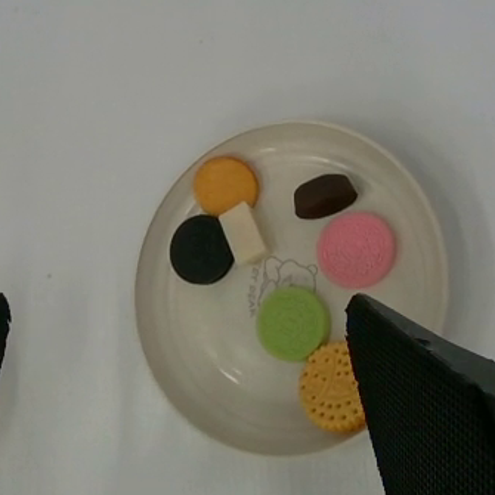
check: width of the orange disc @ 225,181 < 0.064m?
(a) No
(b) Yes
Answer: b
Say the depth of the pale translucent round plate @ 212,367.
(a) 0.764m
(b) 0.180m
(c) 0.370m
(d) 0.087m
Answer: c
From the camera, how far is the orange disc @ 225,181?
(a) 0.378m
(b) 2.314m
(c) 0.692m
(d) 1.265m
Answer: a
